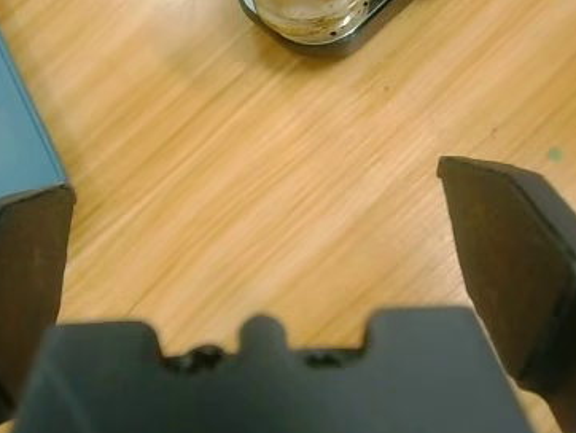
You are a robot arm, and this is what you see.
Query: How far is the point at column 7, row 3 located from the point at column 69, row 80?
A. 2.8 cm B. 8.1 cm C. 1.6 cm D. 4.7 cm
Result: B
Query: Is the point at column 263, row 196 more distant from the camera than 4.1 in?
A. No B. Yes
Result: B
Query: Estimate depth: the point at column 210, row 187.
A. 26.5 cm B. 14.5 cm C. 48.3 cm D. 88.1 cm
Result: A
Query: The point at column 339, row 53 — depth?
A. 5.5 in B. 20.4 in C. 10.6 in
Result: C
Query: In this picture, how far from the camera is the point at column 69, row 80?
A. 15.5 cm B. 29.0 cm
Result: B
